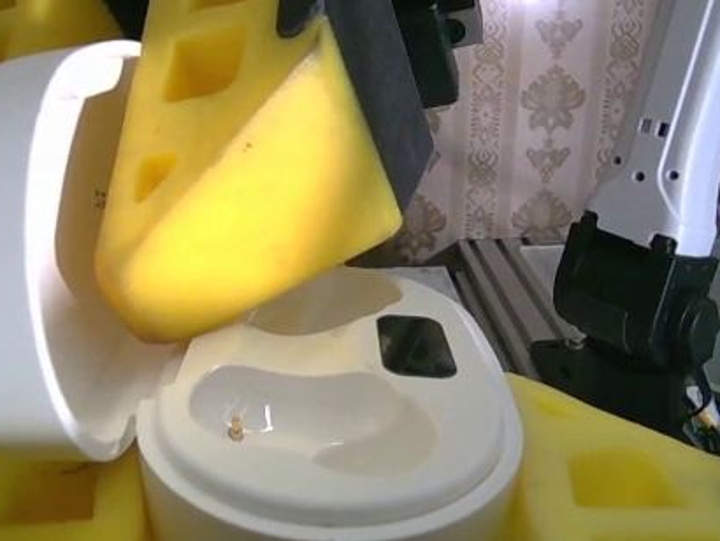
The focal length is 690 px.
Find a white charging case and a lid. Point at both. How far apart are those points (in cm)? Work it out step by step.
White charging case: at (329, 440), depth ≈ 6.6 cm
Lid: at (53, 378), depth ≈ 5.9 cm
Offset across the image ≈ 2.5 cm
Depth offset = 6.6 - 5.9 = 0.7 cm
Total distance = sqrt(offset across the image^2 + depth offset^2) = sqrt(2.5^2 + 0.7^2) = 2.6 cm
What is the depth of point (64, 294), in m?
0.064
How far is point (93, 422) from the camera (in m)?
0.062
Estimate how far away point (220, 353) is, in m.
0.076
